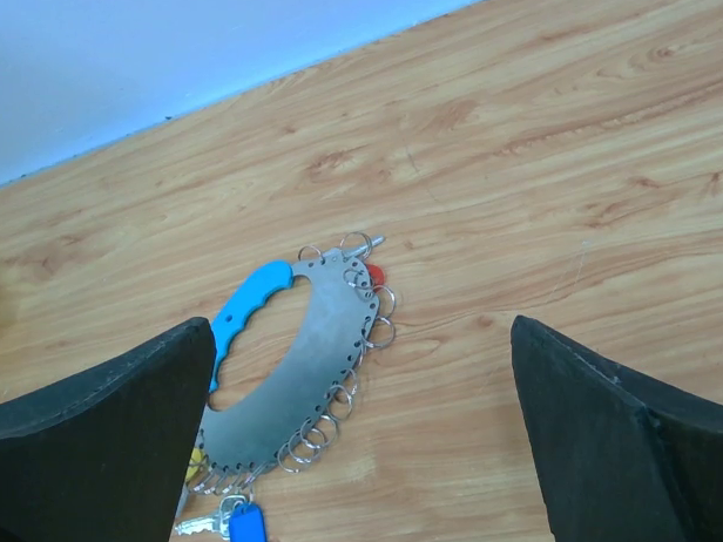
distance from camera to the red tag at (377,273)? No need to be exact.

14 in

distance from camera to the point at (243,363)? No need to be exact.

14 in

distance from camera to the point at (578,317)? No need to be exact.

12 in

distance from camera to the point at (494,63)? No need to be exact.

17 in

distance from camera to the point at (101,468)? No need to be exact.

3 in

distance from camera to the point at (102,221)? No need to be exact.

20 in

